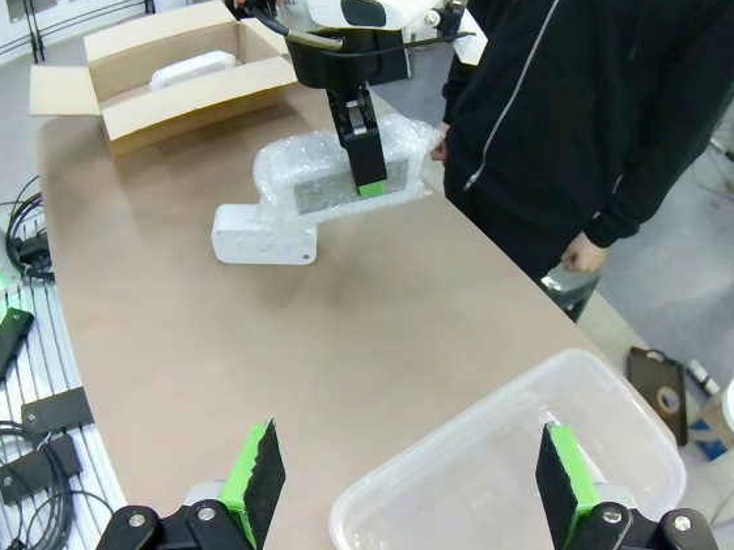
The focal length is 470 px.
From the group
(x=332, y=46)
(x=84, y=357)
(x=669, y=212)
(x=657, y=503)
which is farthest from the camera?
(x=669, y=212)

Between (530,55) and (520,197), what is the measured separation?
0.25 metres

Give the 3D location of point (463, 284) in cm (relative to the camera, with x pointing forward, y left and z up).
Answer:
(64.7, -13.3, -1.2)

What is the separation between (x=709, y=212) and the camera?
2.46m

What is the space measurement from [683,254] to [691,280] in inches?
7.34

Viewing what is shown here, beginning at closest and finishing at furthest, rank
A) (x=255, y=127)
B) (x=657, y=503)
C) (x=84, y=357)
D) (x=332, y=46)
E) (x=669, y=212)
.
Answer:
(x=332, y=46), (x=657, y=503), (x=84, y=357), (x=255, y=127), (x=669, y=212)

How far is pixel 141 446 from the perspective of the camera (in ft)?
1.51

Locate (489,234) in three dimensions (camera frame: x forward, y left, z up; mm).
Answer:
(874, -231, 78)

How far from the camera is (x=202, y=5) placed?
0.97 m

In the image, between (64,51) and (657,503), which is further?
(64,51)

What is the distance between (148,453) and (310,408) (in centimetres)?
19.1

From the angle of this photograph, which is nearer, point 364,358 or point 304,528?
point 304,528

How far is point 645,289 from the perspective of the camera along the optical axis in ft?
6.44

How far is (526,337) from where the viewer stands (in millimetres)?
599

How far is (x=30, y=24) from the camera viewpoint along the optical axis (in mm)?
2779

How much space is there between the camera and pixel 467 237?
0.71m

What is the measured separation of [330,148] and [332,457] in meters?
0.31

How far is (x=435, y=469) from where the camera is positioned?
473 millimetres

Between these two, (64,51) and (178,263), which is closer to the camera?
(178,263)

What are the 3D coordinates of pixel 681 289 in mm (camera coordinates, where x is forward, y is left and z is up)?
(1991, -1548, -55)

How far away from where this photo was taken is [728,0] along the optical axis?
415 millimetres

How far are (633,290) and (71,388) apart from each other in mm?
2144

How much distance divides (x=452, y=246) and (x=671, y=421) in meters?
1.42
